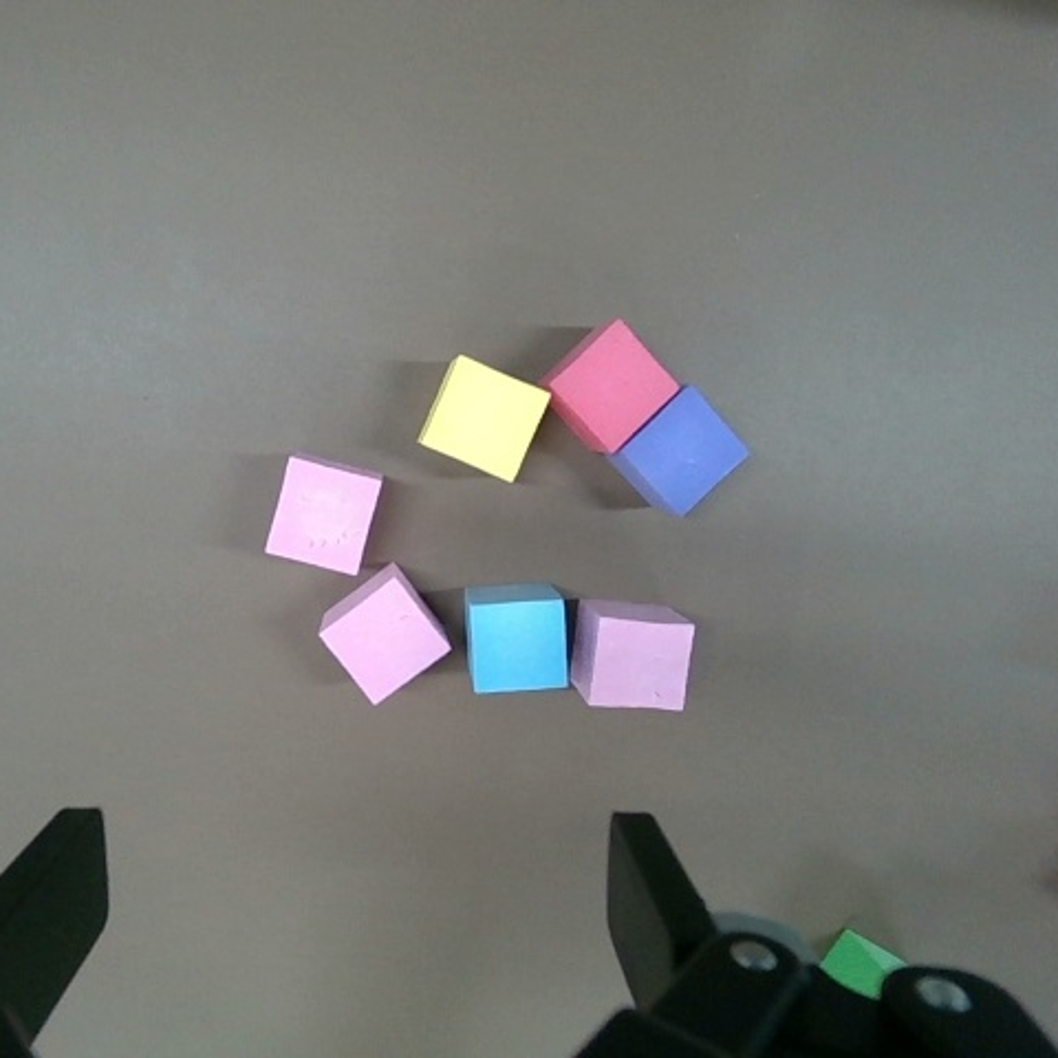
As a shutter curtain closes across the frame starting from the left, which is hidden last, the blue block at pixel <519, 644> or the matt pink foam cube at pixel <327, 501>?
The blue block.
To line the matt pink foam cube at pixel <327, 501> up vertically with the blue block at pixel <519, 644> in the picture, must the matt pink foam cube at pixel <327, 501> slide to the right?
Yes.
